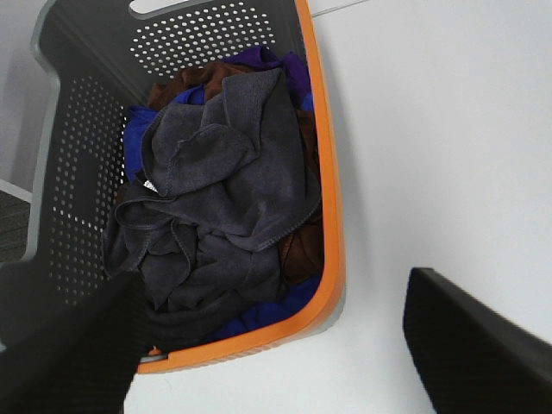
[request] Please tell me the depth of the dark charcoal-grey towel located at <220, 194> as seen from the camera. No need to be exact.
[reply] Roughly 0.41 m.
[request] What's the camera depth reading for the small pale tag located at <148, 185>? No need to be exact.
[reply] The camera is 0.42 m from the small pale tag located at <148, 185>.
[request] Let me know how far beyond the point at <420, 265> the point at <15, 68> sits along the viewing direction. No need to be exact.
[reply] It's 0.07 m farther away.
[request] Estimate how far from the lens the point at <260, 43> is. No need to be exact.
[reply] The point at <260, 43> sits about 0.52 m away.
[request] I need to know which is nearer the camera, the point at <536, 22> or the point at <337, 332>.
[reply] The point at <337, 332> is closer.
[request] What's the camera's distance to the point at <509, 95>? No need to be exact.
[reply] 0.48 m.
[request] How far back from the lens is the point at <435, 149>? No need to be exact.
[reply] The depth is 0.47 m.
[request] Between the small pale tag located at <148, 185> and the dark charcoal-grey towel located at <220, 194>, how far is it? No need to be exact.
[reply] I get 0.08 m.
